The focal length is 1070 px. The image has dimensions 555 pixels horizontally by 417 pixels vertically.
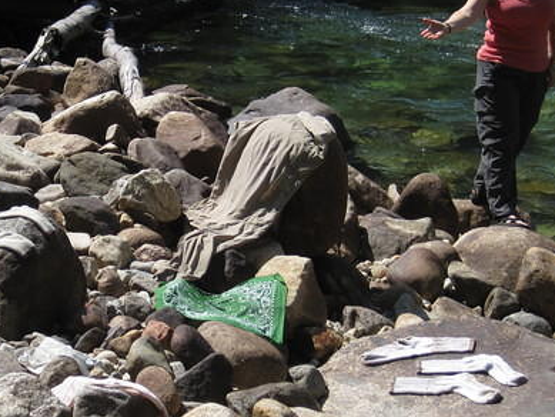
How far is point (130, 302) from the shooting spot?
17.3ft

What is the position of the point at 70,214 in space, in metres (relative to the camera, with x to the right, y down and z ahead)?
(-1.18, 0.04, 6.04)

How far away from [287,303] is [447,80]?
20.3 feet

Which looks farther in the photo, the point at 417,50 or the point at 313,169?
the point at 417,50

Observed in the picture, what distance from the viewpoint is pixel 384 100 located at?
1030 centimetres

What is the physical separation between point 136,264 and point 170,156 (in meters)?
1.55

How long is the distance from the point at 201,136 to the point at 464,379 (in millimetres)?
3335

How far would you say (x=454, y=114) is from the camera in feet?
32.4

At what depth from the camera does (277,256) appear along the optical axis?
574 centimetres

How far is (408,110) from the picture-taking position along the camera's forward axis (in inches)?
394

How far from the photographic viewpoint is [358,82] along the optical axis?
10920mm

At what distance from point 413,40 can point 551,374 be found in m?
8.18

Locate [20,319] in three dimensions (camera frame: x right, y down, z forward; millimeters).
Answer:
(-1156, 498, 4759)

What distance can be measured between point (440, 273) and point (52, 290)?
2.37 meters

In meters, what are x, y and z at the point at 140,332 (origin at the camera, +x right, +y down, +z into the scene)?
(-0.62, 0.56, 4.85)

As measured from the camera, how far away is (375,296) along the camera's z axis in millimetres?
6019

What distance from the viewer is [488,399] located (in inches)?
181

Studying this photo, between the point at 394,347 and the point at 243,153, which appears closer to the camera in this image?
the point at 394,347

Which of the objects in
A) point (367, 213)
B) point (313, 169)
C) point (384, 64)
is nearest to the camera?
point (313, 169)

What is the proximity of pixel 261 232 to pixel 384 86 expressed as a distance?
522cm

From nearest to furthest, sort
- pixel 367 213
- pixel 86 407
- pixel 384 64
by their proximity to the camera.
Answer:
pixel 86 407
pixel 367 213
pixel 384 64

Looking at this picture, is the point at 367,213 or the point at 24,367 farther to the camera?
the point at 367,213

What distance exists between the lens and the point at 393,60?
1175cm
